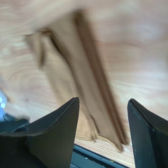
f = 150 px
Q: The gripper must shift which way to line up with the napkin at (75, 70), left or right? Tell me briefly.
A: Easy: left.
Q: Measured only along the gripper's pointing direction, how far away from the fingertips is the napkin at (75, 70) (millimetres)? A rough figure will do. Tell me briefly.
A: About 113 millimeters, forward only.
